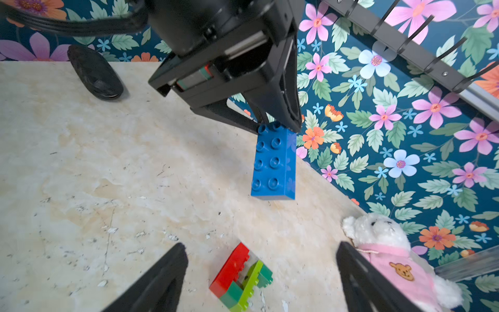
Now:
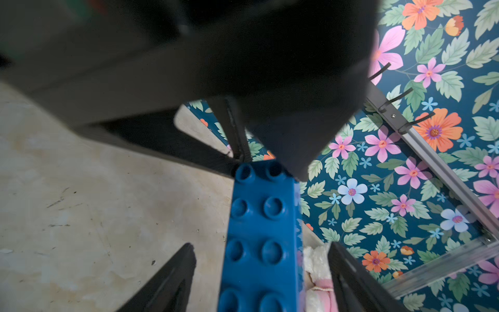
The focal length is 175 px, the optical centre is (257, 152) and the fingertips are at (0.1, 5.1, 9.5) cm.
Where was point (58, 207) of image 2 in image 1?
[162, 175]
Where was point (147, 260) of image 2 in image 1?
[215, 211]
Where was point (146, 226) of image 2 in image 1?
[212, 190]
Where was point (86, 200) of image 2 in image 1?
[175, 172]
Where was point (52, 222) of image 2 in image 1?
[161, 184]
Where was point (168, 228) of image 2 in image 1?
[226, 192]
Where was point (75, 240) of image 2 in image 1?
[173, 195]
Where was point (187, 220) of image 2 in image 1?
[239, 187]
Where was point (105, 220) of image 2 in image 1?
[187, 185]
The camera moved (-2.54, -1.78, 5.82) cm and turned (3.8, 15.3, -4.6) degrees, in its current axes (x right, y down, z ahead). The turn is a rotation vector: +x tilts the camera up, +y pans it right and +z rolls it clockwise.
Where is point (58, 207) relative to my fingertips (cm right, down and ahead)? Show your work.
Match in image 1: (162, 175)
Lens distortion: small
With the camera's turn undone = (162, 175) rotated by (-3.8, -15.3, 4.6) degrees = (85, 182)
Parallax in x = 85 - 58 = 27 px
Pixels from centre = 85 - 257 = -172 px
Depth = (focal length × move right - pixels from centre × move ahead) / parallax = (175 × (-2.54) - (-172) × 5.82) / 27 = (-444.5 - (-1001.04)) / 27 = 556.54 / 27 = 20.6 cm
Right of the camera ≈ -23.4 cm
Down from the camera ≈ 6.1 cm
Offset = (right, down, depth) - fingertips = (-23.4, 6.1, 20.6) - (0.1, 5.1, 9.5) = (-23.5, 1.0, 11.1) cm
Between the fingers? no
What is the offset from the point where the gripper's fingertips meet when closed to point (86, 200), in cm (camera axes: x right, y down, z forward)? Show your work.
Match in image 1: (175, 172)
Lens distortion: small
With the camera's turn undone = (175, 172) rotated by (-3.8, -15.3, 4.6) degrees = (105, 179)
Parallax in y = 179 - 200 = -21 px
Pixels from centre = 179 - 152 = 27 px
Depth = (focal length × move down - pixels from centre × move ahead) / parallax = (175 × (-1.78) - 27 × 5.82) / (-21) = (-311.5 - 157.14) / (-21) = -468.64 / (-21) = 22.3 cm
Right of the camera ≈ -21.9 cm
Down from the camera ≈ 5.8 cm
Offset = (right, down, depth) - fingertips = (-21.9, 5.8, 22.3) - (0.1, 5.1, 9.5) = (-22.0, 0.7, 12.8) cm
Between the fingers? no
